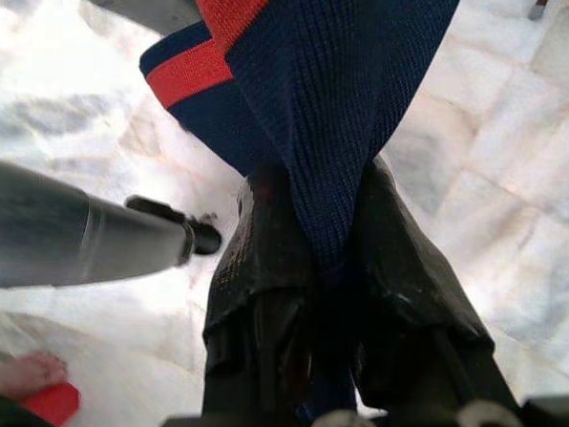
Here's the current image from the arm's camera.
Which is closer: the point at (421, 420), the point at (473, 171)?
the point at (421, 420)
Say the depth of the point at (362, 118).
roughly 6.2 cm
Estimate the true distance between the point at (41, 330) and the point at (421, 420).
roughly 92.7 cm
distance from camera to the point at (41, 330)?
roughly 79.5 cm
